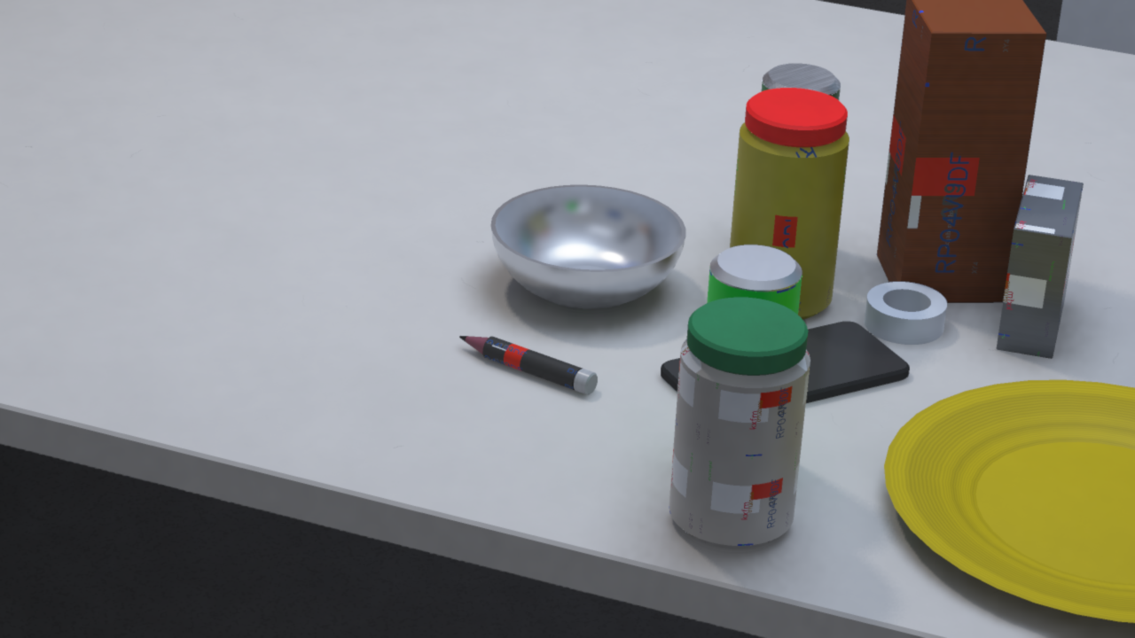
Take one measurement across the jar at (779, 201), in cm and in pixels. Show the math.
Actual size ≈ 7.1 cm
Edge pixels: (734, 196), (841, 208)
Size in pixels = √((841 - 734)² + (208 - 196)²) = 108 px
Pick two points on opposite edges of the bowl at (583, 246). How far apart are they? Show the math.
Actual size ≈ 12.4 cm
Edge pixels: (493, 241), (681, 252)
Size in pixels = √((681 - 493)² + (252 - 241)²) = 188 px
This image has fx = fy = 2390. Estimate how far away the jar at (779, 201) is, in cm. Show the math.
Depth = focal length × actual size / size in pixels = 2390 × 7.1 / 108 = 157.1 cm
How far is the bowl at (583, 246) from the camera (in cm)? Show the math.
Depth = focal length × actual size / size in pixels = 2390 × 12.4 / 188 = 157.6 cm
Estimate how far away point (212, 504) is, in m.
2.48
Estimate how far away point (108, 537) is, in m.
2.42
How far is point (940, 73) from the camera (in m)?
1.54
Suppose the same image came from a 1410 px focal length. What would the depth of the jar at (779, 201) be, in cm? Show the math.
Depth = focal length × actual size / size in pixels = 1410 × 7.1 / 108 = 92.7 cm
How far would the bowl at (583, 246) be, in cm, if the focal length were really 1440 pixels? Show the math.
Depth = focal length × actual size / size in pixels = 1440 × 12.4 / 188 = 95.0 cm
